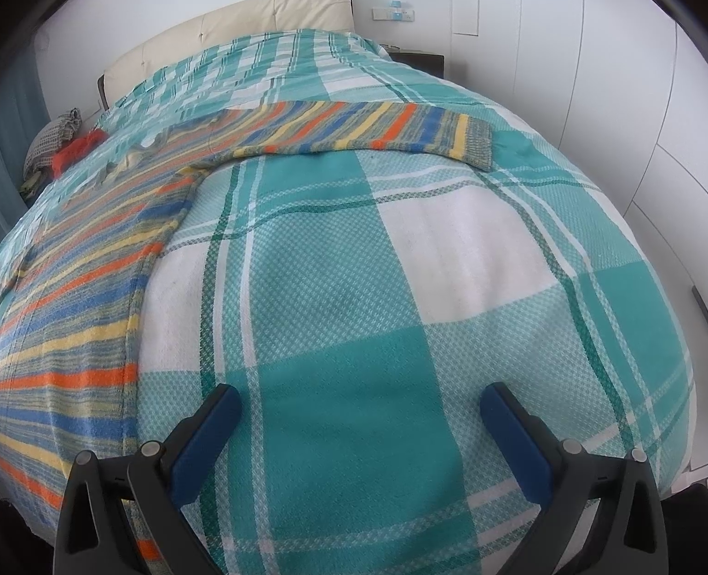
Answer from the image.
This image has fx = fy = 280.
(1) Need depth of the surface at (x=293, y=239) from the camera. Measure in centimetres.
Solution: 14 centimetres
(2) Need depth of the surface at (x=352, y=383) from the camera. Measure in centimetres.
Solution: 9 centimetres
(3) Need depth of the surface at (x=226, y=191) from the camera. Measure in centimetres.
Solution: 19 centimetres
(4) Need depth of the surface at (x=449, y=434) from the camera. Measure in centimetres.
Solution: 8 centimetres
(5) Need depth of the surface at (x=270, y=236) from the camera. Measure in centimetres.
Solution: 14 centimetres
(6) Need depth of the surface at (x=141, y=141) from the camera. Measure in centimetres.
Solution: 37 centimetres
